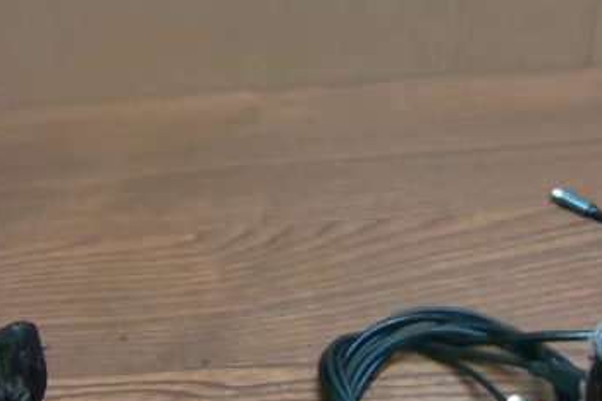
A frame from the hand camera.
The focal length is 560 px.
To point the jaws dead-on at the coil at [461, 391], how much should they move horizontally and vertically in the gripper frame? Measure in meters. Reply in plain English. To center the coil at [461, 391] on the tool axis, the gripper moves 0.069 meters right and 0.152 meters down.
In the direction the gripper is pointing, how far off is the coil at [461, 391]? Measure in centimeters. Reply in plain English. Along the tool axis, the coil at [461, 391] sits beyond the tool tip by 12.7 centimeters.
